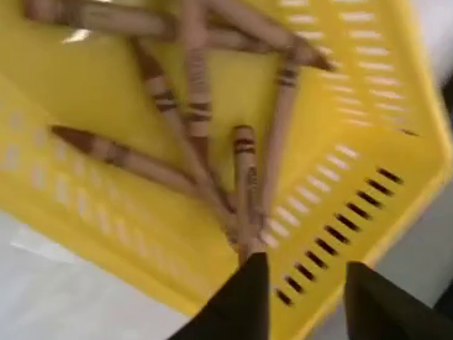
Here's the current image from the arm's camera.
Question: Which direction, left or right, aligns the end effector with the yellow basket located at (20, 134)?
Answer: Left.

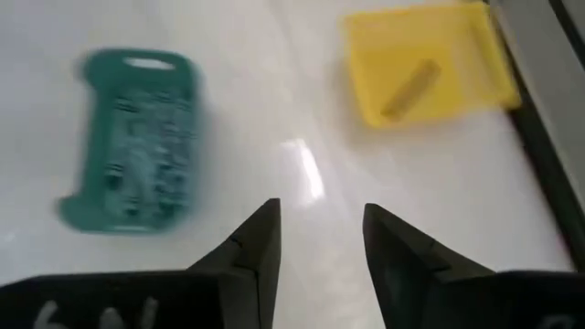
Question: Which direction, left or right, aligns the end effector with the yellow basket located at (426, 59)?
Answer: Right.

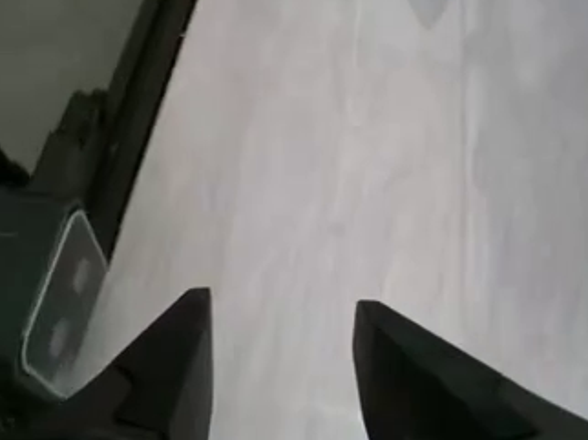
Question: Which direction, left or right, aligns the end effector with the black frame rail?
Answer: Left.

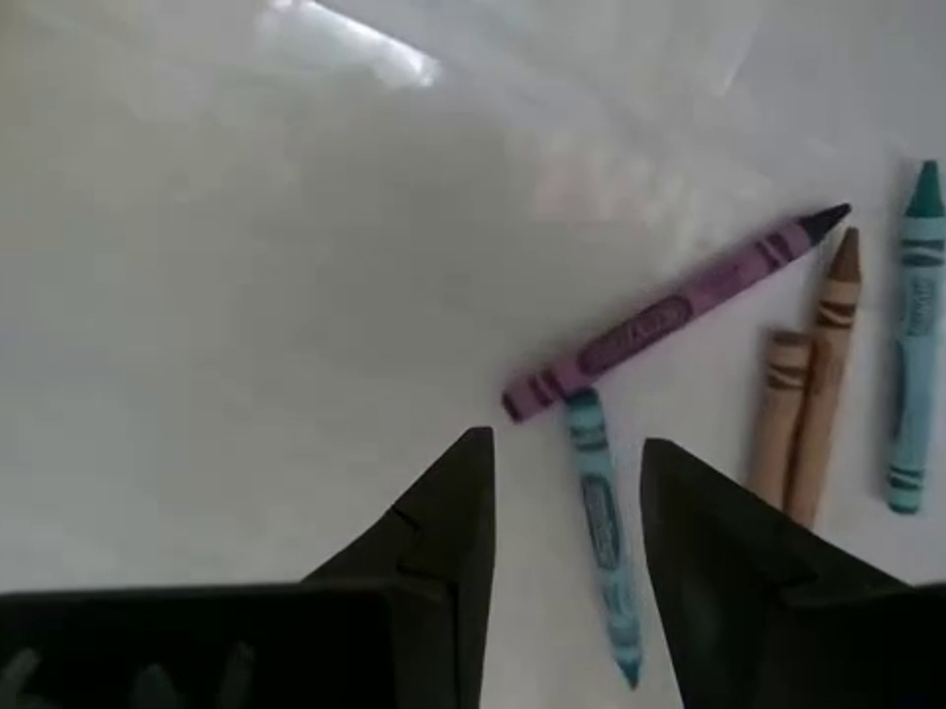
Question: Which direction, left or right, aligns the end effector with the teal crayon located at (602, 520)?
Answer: Right.

